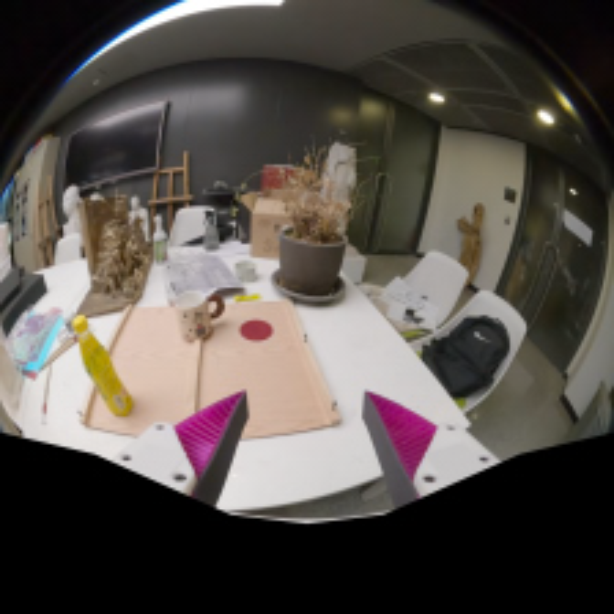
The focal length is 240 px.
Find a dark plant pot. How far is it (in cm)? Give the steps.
Position in the image: (311, 269)
Endpoints: (281, 260), (338, 271)
Apparent size = sqrt((338 - 281)**2 + (271 - 260)**2) = 58 px
Real size ~ 18.9 cm
Depth = focal length * real size / apparent size = 240 * 18.9 / 58 = 78.2 cm
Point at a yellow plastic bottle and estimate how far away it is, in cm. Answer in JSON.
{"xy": [119, 398], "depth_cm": 32.3}
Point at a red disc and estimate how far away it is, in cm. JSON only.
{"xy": [253, 330], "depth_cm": 64.9}
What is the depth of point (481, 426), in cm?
119.0
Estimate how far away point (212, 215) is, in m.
1.045
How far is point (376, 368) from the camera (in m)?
0.580
